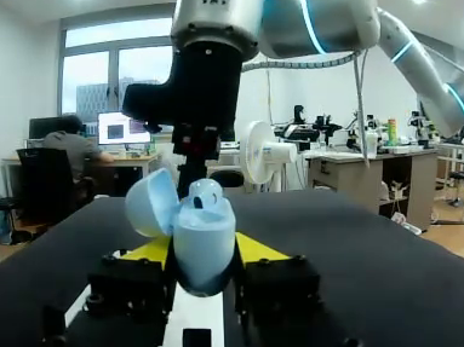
Please report the distance between the lens and the lid near 152,201. [meters] No need to be exact.
Answer:
The camera is 0.10 m from the lid near 152,201.
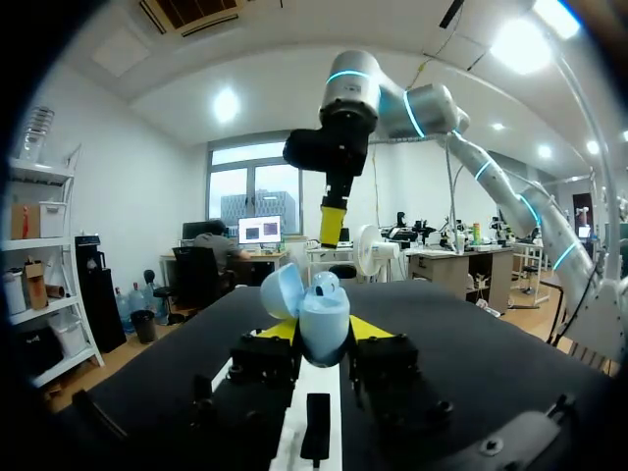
Please report the distance between the lens and the lid near 282,287. [meters] No need to be exact.
Answer:
The camera is 0.10 m from the lid near 282,287.
